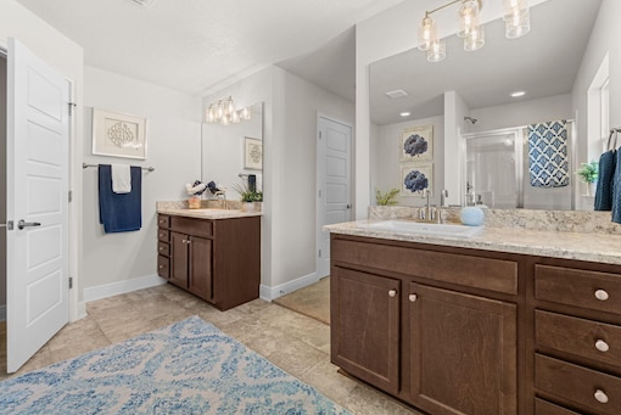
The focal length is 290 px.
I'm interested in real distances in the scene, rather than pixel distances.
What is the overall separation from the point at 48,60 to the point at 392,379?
3.31 metres

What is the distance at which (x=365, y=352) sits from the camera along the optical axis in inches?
63.7

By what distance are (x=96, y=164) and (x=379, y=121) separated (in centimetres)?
291

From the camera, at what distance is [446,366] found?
1.32m

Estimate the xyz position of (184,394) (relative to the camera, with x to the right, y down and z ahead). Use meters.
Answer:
(-0.68, 1.01, 1.67)

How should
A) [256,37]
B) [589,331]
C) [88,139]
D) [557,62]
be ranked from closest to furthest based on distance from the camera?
[589,331]
[557,62]
[256,37]
[88,139]

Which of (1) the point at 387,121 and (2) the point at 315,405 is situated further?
(1) the point at 387,121

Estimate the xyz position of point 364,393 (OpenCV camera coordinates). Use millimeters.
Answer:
(301, 1007, 1655)

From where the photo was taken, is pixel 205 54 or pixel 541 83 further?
pixel 205 54

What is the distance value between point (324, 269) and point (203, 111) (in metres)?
2.68

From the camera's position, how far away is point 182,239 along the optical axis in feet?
10.3

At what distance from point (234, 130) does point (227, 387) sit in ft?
8.62

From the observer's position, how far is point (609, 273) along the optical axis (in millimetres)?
936

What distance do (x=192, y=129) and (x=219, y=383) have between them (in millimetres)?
3105

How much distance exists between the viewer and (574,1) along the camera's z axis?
52.4 inches

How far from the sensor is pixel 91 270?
10.3 ft

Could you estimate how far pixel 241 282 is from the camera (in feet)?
9.76

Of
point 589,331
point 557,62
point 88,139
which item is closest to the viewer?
point 589,331

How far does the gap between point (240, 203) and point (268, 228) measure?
2.02 ft

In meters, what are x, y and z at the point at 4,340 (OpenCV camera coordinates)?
(-2.31, 0.99, 2.34)

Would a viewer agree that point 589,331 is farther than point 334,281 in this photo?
No

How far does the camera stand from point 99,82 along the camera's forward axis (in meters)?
3.08

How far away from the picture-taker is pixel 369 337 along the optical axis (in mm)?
1598
